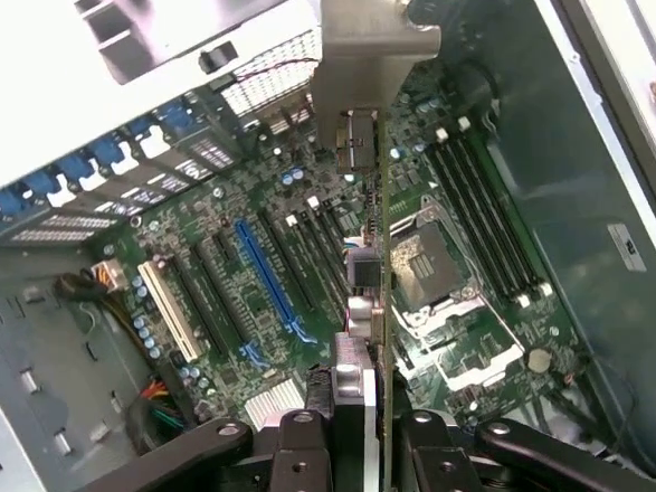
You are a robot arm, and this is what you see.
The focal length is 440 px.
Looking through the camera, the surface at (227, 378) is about thirty-six centimetres away.
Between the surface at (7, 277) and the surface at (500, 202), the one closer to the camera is the surface at (7, 277).
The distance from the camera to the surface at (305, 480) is eight centimetres.
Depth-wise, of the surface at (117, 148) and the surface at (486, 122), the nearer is the surface at (117, 148).
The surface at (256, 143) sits thirty-five centimetres from the camera.
